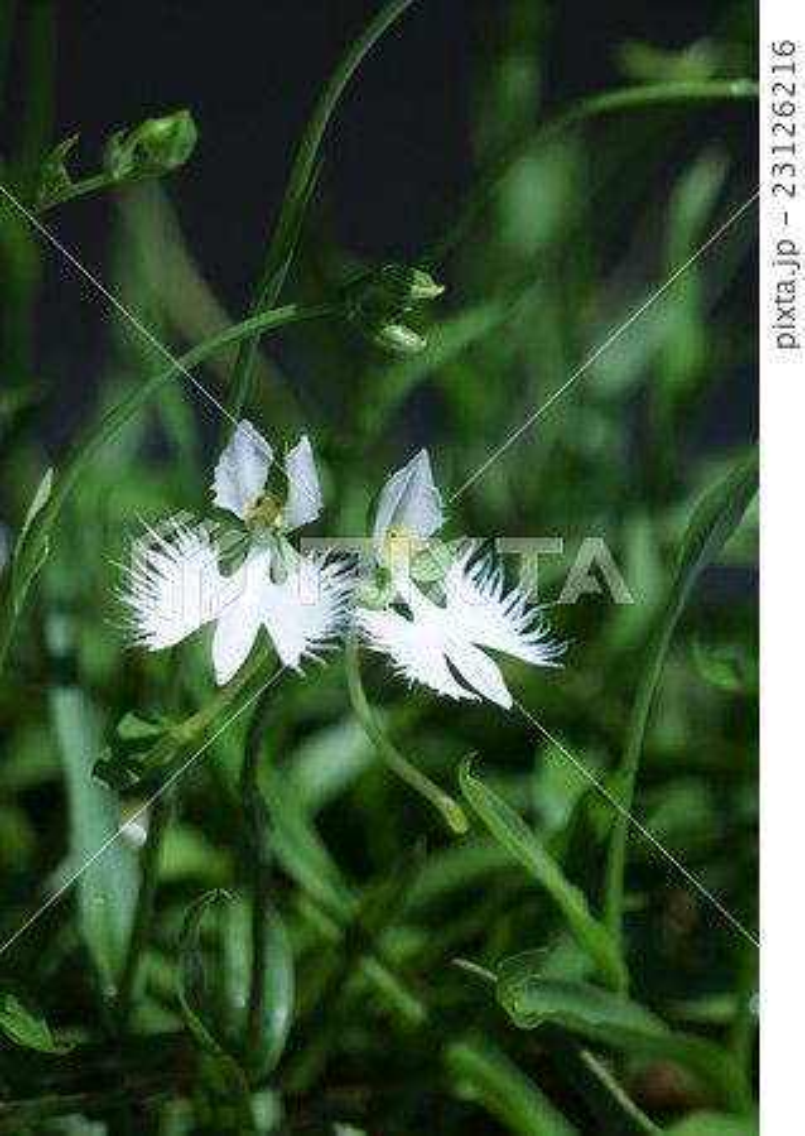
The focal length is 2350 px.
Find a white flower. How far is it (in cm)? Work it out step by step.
Pixel: (256, 584)
Edges: (157, 650), (316, 475)
Size in the image = sqrt((316 - 157)^2 + (650 - 475)^2) = 236 px
True size ≈ 2.8 cm
Depth = focal length * true size / size in the image = 2350 * 2.8 / 236 = 27.9 cm
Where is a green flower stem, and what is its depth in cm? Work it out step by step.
Pixel: (261, 867)
Edges: (246, 1069), (266, 690)
Size in the image = sqrt((266 - 246)^2 + (1069 - 690)^2) = 380 px
True size ≈ 5.0 cm
Depth = focal length * true size / size in the image = 2350 * 5.0 / 380 = 30.9 cm
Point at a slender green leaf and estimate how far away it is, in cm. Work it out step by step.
Pixel: (92, 819)
Edges: (56, 612), (112, 995)
Size in the image = sqrt((112 - 56)^2 + (995 - 612)^2) = 387 px
True size ≈ 5.6 cm
Depth = focal length * true size / size in the image = 2350 * 5.6 / 387 = 34.0 cm
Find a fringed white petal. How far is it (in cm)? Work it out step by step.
Pixel: (463, 634)
Edges: (364, 637), (548, 629)
Size in the image = sqrt((548 - 364)^2 + (637 - 629)^2) = 184 px
True size ≈ 2.3 cm
Depth = focal length * true size / size in the image = 2350 * 2.3 / 184 = 29.4 cm
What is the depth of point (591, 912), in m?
0.322
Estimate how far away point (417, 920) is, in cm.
40.0
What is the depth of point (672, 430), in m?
0.495
